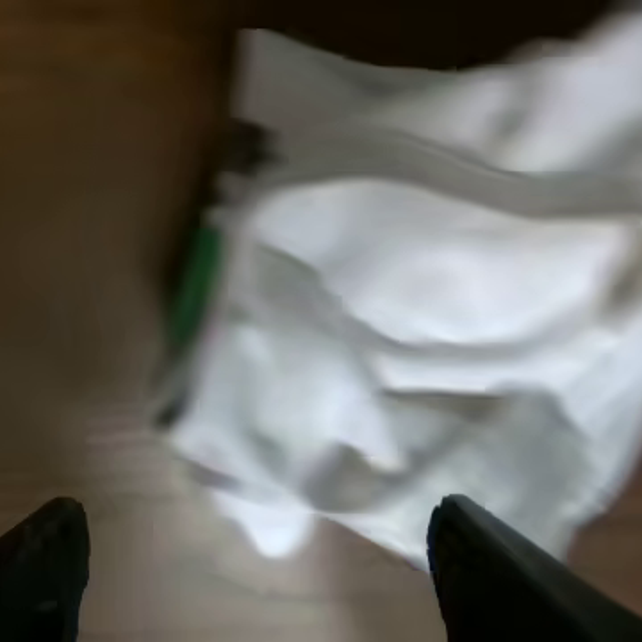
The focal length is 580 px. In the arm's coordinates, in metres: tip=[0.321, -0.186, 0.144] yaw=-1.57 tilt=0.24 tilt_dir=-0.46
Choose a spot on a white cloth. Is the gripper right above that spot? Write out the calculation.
White cloth: pixel (489, 229)
Spot straight below the gripper: (230, 382)
Offset right in the picture ~ 0.072 m
Offset up in the picture ~ 0.043 m
Picture right, in the arm's axes = (cos(yaw), sin(yaw)) = (cos(-1.57), sin(-1.57)) = (0.001, -1.000)
Picture up, in the arm's axes = (-sin(yaw), cos(yaw)) = (1.000, 0.001)
Move = offset right * picture right + offset up * picture up = 0.072 * (0.001, -1.000) + 0.043 * (1.000, 0.001) = (0.043, -0.072) m
New position = tip + move = (0.321, -0.186) + (0.043, -0.072) = (0.364, -0.258) m
Length of the move = sqrt(0.043**2 + (-0.072)**2) = 0.084 m
Lined up (within 0.02 m)? 0.084 >= 0.02, so no
